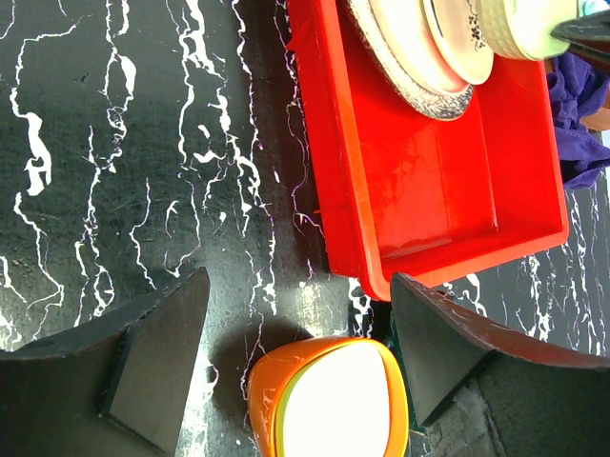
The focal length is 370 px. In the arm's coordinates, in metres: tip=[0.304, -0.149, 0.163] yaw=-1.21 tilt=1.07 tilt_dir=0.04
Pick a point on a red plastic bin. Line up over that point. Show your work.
Red plastic bin: pixel (437, 202)
Going straight down, the gripper lands at: (200, 276)
Gap right in the picture: about 0.255 m
Gap up in the picture: about 0.084 m
Picture right, in the arm's axes = (cos(yaw), sin(yaw)) = (cos(-1.21), sin(-1.21)) = (0.353, -0.936)
Picture up, in the arm's axes = (-sin(yaw), cos(yaw)) = (0.936, 0.353)
Move = gap right * picture right + gap up * picture up = 0.255 * (0.353, -0.936) + 0.084 * (0.936, 0.353) = (0.169, -0.209) m
Goal = tip + move = (0.304, -0.149) + (0.169, -0.209) = (0.473, -0.358) m
Distance to move = sqrt(0.169^2 + (-0.209)^2) = 0.269 m
Lined up before the move (within 0.02 m)? 0.269 >= 0.02, so no
